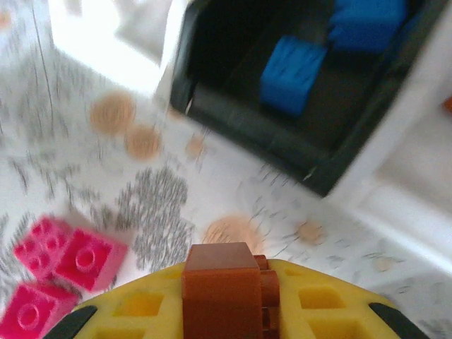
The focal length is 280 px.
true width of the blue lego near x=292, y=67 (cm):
3.3
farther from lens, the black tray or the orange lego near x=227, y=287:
black tray
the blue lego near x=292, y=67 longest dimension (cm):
4.6
